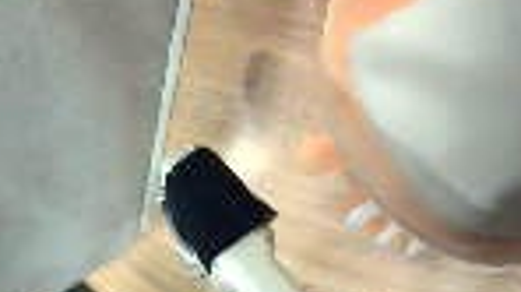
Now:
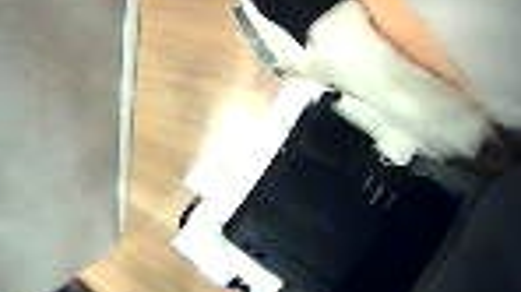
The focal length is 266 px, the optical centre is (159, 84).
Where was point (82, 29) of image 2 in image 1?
[142, 35]
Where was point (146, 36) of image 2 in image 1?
[189, 50]
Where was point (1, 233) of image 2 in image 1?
[43, 221]
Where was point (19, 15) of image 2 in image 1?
[97, 15]
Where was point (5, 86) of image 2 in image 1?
[75, 77]
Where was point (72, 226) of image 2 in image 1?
[102, 221]
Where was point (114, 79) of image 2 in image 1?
[160, 85]
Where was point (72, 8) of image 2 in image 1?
[137, 15]
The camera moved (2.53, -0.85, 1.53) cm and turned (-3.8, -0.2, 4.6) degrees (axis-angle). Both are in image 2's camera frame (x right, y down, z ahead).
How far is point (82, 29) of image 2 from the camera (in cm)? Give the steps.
In image 1: (142, 35)
Lens distortion: small
Without the rotation = (142, 35) rotated by (3.8, 0.2, -4.6) degrees = (138, 18)
Parallax in x = 138 - 82 = 56 px
Pixels from centre = 138 - 159 = -21 px
Depth = (focal length * move right - pixels from centre * move ahead) / parallax = (266 * 2.53 - (-21) * 1.53) / 56 = (672.98 - (-32.13)) / 56 = 705.11 / 56 = 12.6 cm
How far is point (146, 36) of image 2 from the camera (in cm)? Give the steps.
In image 1: (189, 50)
Lens distortion: small
Without the rotation = (189, 50) rotated by (3.8, 0.2, -4.6) degrees = (187, 30)
Parallax in x = 187 - 146 = 41 px
Pixels from centre = 187 - 159 = 28 px
Depth = (focal length * move right - pixels from centre * move ahead) / parallax = (266 * 2.53 - 28 * 1.53) / 41 = (672.98 - 42.84) / 41 = 630.14 / 41 = 15.4 cm
